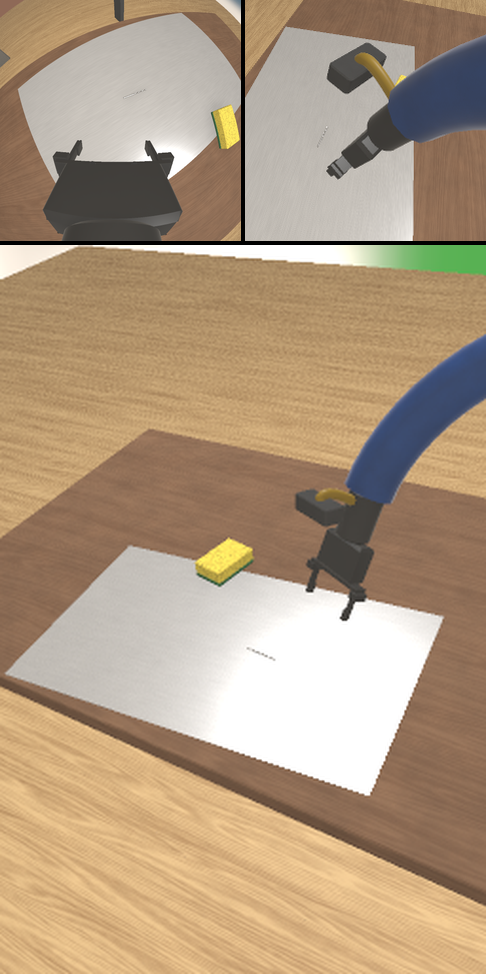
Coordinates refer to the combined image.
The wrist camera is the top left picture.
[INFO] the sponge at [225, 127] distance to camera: 20 centimetres.
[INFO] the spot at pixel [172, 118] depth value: 23 centimetres.
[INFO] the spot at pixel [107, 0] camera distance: 138 centimetres.
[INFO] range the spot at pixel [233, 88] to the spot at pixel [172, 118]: 25 centimetres.
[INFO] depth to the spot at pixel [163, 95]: 24 centimetres.
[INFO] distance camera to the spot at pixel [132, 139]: 23 centimetres.
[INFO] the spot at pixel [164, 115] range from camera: 23 centimetres.
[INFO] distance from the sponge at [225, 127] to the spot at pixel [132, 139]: 21 centimetres.
